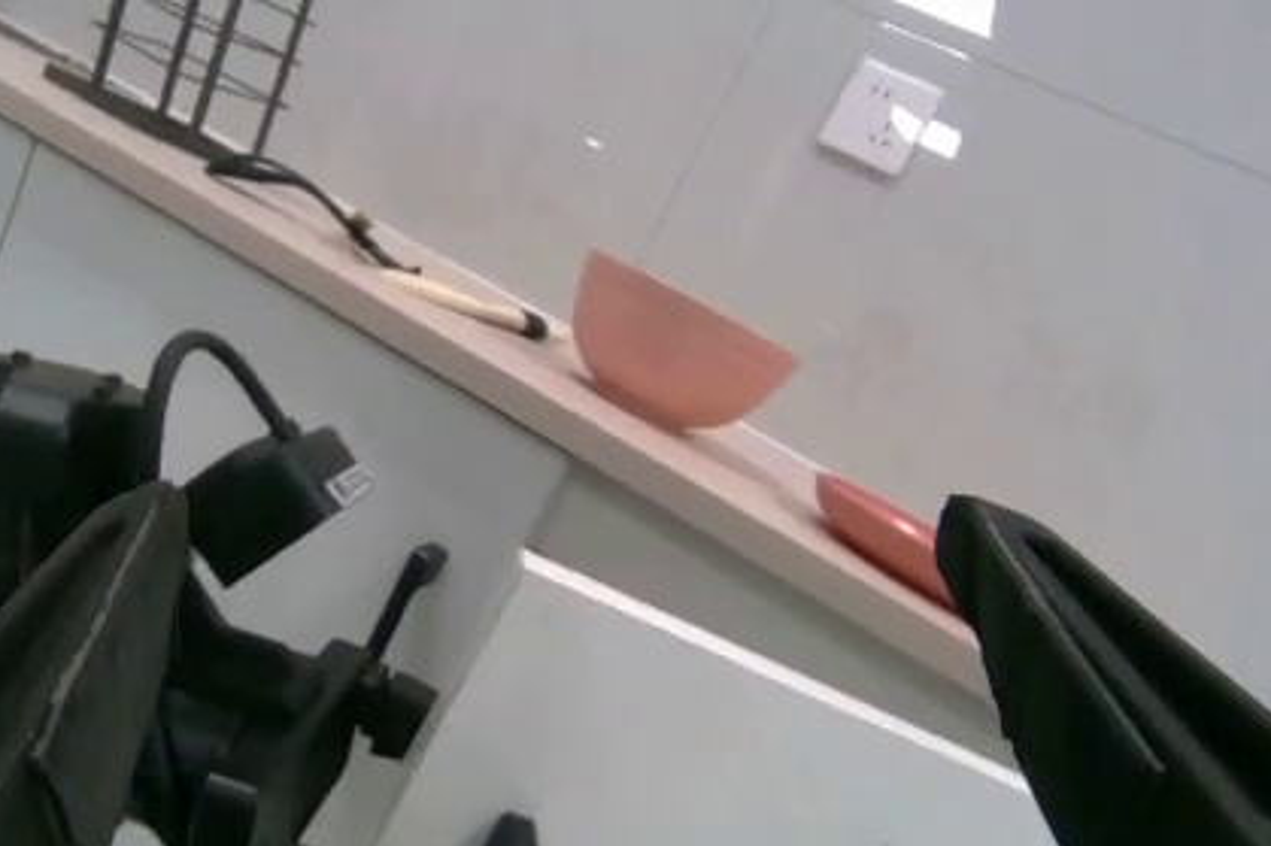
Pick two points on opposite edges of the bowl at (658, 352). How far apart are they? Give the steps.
True size ≈ 12.4 cm
Edge pixels: (574, 307), (756, 405)
Apparent size = √((756 - 574)² + (405 - 307)²) = 207 px
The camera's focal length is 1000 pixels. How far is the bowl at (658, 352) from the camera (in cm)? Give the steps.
Depth = focal length · true size / apparent size = 1000 · 12.4 / 207 = 59.9 cm
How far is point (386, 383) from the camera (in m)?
0.524
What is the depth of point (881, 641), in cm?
44.2
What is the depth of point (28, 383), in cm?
27.2
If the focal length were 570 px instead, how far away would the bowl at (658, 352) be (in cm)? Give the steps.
Depth = focal length · true size / apparent size = 570 · 12.4 / 207 = 34.1 cm
